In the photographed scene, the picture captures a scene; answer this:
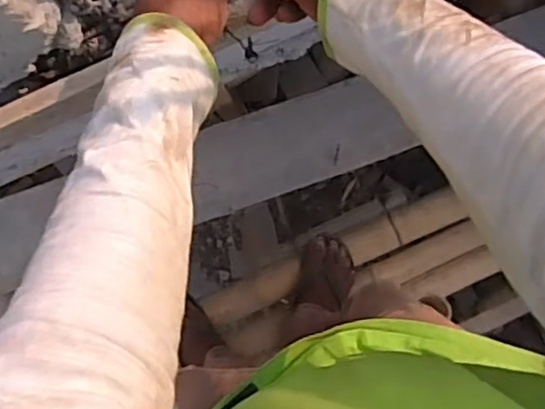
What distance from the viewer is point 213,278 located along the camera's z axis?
53.28 inches

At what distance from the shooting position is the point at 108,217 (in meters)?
0.343

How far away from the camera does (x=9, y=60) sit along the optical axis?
0.470 metres

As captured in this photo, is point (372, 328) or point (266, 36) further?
point (266, 36)

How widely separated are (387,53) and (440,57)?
0.037m

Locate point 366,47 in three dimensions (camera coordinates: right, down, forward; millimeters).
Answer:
(57, -95, 388)

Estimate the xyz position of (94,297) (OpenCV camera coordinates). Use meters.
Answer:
(-0.085, 0.042, 0.324)

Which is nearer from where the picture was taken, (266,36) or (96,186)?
(96,186)

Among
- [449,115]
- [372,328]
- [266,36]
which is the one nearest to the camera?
[449,115]

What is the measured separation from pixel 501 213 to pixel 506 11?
3.572ft

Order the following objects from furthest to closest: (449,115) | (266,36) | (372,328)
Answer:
(266,36), (372,328), (449,115)

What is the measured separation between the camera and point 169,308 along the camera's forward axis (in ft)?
1.196

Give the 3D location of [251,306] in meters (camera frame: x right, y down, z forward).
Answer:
(-0.042, 0.197, 1.367)

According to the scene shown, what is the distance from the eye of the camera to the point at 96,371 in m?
0.316

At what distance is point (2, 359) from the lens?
30.4cm

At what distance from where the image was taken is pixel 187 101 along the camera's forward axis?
0.402 m

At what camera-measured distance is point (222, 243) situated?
1349 mm

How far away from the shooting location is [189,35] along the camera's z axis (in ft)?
1.356

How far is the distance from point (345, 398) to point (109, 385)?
119mm

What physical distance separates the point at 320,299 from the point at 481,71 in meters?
1.061

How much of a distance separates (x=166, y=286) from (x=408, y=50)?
0.185 meters

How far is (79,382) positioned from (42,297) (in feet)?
0.145
